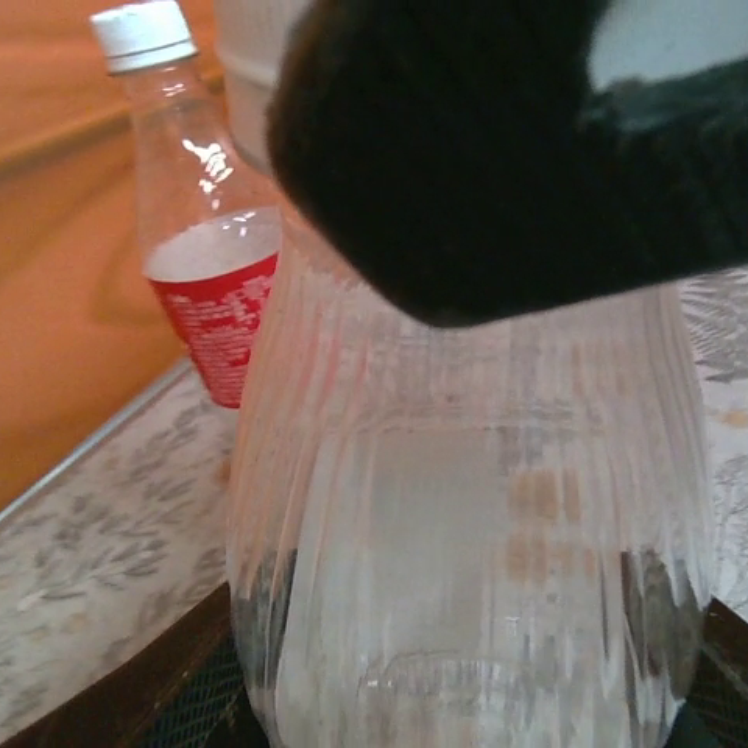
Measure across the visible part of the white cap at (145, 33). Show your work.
Actual size ~ 2.9 cm
Edges: (102, 45), (186, 22)
Apparent size = sqrt((186 - 102)**2 + (45 - 22)**2) = 87 px
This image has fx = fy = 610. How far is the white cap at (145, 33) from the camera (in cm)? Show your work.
Depth = focal length * actual size / apparent size = 610 * 2.9 / 87 = 20.3 cm
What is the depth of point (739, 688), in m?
0.061
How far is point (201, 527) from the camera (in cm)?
36.0
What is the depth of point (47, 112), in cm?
42.5
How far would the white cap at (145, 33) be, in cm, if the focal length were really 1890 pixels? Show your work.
Depth = focal length * actual size / apparent size = 1890 * 2.9 / 87 = 63.0 cm
